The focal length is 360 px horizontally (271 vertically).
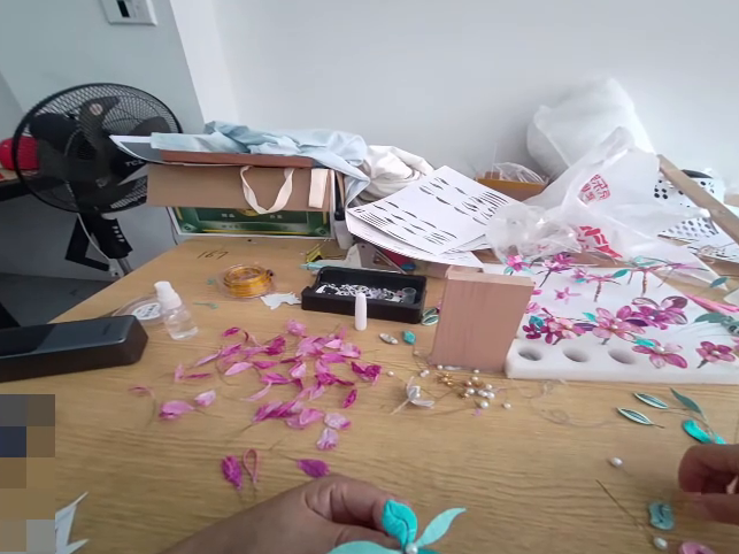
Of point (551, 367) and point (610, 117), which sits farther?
point (610, 117)

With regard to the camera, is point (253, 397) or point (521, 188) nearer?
point (253, 397)

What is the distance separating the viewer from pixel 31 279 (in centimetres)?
194.2

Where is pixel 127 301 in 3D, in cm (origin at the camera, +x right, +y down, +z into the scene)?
(-33.6, 4.4, 51.3)

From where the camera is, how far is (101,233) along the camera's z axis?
1.10 m

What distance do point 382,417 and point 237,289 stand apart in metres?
0.31

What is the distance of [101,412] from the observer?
1.164ft

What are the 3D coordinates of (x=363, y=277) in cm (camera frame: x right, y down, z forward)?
(-0.9, 0.1, 55.7)

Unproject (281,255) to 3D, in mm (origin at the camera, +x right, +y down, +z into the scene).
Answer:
(-156, -51, 646)

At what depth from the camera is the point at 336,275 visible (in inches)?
22.23

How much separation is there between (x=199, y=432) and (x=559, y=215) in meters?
0.61

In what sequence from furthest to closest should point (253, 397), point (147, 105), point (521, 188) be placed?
point (147, 105), point (521, 188), point (253, 397)

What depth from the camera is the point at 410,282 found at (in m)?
0.55

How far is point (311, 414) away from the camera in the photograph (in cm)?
34.2

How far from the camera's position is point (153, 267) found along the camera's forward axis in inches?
24.00

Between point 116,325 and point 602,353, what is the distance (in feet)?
1.74

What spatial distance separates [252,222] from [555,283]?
0.56 metres

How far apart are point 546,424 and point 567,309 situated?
214 millimetres

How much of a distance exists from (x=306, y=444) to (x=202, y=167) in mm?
552

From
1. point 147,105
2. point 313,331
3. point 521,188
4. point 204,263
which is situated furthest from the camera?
point 147,105

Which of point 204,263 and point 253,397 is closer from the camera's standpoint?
point 253,397

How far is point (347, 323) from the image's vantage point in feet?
1.54

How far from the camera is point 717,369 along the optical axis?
0.38 m
